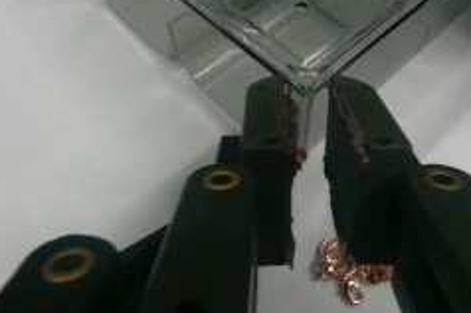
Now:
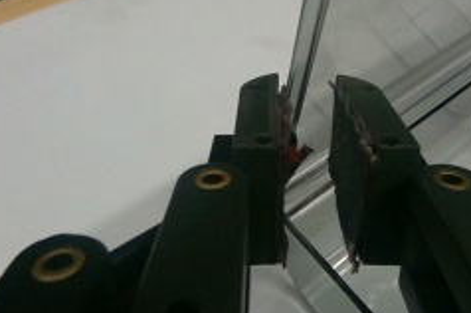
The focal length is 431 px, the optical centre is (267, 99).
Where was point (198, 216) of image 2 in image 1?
on the gripper
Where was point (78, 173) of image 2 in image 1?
out of view
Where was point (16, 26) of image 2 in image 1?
out of view
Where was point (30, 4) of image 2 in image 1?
out of view
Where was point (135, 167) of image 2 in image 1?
out of view
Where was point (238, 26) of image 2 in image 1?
out of view
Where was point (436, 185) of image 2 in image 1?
on the gripper
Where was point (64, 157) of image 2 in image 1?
out of view
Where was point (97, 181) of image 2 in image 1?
out of view
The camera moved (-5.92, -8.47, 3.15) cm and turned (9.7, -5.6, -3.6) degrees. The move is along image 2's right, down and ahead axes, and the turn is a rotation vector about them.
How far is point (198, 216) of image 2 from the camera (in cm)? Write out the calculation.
In image 1: it moves with the camera, so can't triangulate
Depth by eye: about 6.4 cm
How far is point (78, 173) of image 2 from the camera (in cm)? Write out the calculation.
In image 1: out of view, so can't triangulate
Depth by eye: about 20.2 cm
